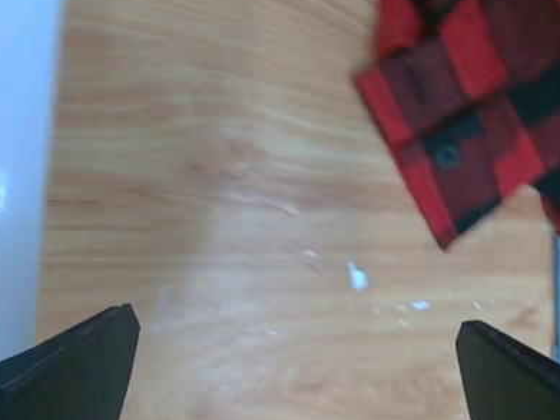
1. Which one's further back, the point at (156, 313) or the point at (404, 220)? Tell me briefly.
The point at (404, 220), I'd say.
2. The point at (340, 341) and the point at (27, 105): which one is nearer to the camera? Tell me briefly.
That would be the point at (27, 105).
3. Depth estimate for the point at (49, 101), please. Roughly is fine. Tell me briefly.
Approximately 21 cm.
